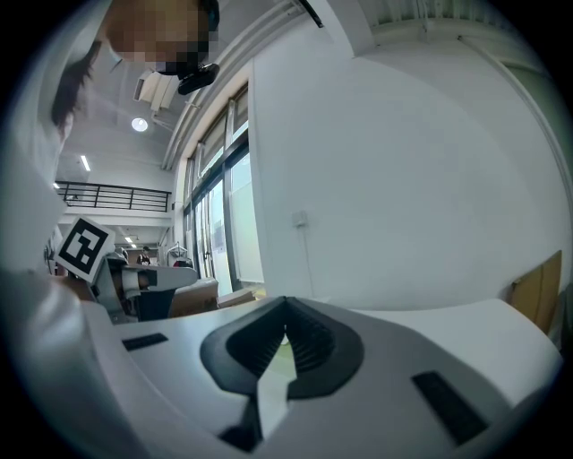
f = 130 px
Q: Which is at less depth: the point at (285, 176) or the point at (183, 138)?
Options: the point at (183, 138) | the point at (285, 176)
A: the point at (285, 176)
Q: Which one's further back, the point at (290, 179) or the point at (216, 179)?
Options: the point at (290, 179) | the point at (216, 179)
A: the point at (216, 179)
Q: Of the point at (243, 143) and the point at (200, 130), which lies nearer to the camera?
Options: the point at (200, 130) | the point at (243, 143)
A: the point at (243, 143)
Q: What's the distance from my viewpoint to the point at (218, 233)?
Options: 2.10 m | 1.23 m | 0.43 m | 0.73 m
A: 2.10 m
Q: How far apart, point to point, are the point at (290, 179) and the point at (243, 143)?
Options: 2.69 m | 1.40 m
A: 1.40 m
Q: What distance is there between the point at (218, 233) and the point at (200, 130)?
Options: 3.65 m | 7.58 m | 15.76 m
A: 3.65 m
